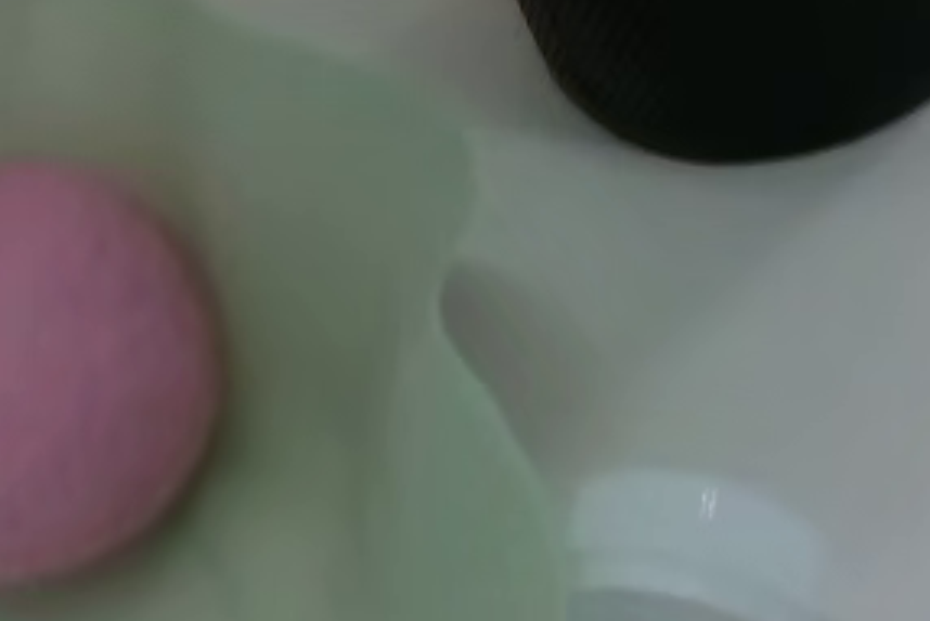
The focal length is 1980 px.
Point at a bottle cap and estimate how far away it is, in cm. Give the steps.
Location: (661, 534)
Opposite edges: (686, 598), (720, 483)
Span in pixels = √((720 − 686)² + (598 − 483)²) = 120 px
Actual span ≈ 1.6 cm
Distance from the camera = focal length × actual span / span in pixels = 1980 × 1.6 / 120 = 26.4 cm
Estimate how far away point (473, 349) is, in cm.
31.1
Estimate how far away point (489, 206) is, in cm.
32.2
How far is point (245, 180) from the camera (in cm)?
29.1
